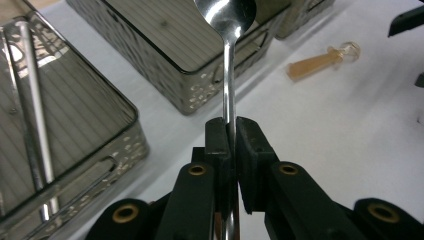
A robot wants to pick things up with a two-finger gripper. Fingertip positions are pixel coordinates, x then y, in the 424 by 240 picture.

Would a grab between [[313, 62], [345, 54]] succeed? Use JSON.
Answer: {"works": false, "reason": "too_narrow"}

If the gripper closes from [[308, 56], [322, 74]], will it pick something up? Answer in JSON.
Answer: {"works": true}

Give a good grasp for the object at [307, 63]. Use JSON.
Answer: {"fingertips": [[300, 49], [351, 77]]}

